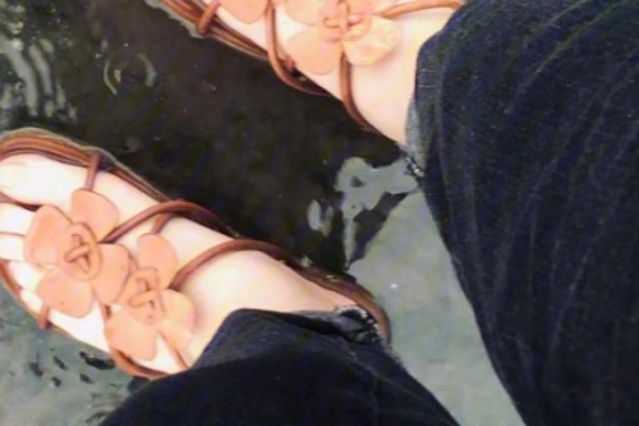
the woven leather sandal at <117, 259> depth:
903mm.
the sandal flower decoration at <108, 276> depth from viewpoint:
901mm.
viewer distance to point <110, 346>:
909mm.
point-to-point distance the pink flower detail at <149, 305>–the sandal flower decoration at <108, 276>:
25mm.
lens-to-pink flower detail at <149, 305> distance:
905mm.
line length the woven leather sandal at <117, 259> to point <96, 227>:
19mm.
